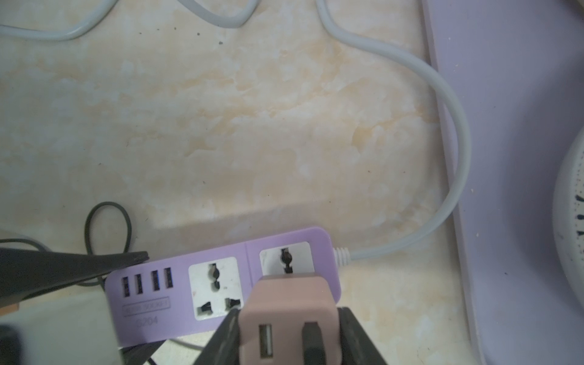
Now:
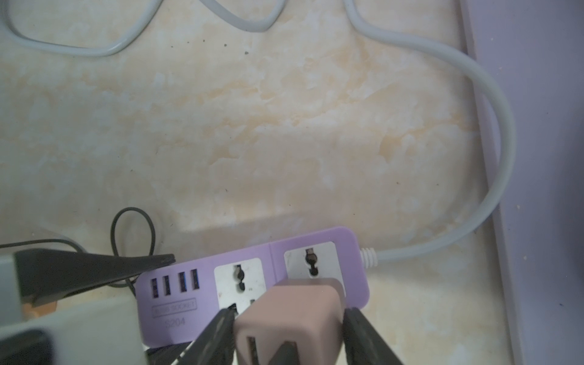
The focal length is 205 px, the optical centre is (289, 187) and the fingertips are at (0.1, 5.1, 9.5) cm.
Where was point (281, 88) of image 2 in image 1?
[257, 79]
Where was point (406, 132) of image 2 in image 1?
[376, 124]
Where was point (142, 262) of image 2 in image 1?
[113, 260]
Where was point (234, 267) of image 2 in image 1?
[210, 265]
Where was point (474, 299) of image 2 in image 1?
[436, 274]
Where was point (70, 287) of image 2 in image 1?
[33, 287]
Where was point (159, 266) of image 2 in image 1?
[131, 264]
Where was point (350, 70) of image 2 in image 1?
[323, 63]
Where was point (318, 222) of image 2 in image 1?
[296, 212]
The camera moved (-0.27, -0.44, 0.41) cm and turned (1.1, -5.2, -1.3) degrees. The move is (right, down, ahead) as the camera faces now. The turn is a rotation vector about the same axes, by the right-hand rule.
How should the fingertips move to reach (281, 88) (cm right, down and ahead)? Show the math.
Same point in image 1: (257, 79)
Lens distortion: small
Without the rotation = (257, 79) rotated by (-1.1, 5.2, 1.3) degrees = (278, 84)
Shift in y = 84 - 88 = -4 px, too small to triangulate
Depth ≈ 17.4 cm
Right of the camera ≈ -0.6 cm
Down from the camera ≈ -7.9 cm
From the fingertips = (right, down, depth) - fingertips = (-0.6, -7.9, 17.4) - (0.1, 5.1, 9.5) = (-0.7, -13.0, 7.9) cm
Would closing now pinch that exact spot? no
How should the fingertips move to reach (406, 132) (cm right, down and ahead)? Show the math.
Same point in image 1: (376, 124)
Lens distortion: small
Without the rotation = (376, 124) rotated by (-1.1, 5.2, 1.3) degrees = (400, 128)
Shift in x = 400 - 406 = -6 px, too small to triangulate
Depth ≈ 15.5 cm
Right of the camera ≈ 8.9 cm
Down from the camera ≈ -3.9 cm
From the fingertips = (right, down, depth) - fingertips = (8.9, -3.9, 15.5) - (0.1, 5.1, 9.5) = (8.8, -9.0, 6.0) cm
Would closing now pinch that exact spot? no
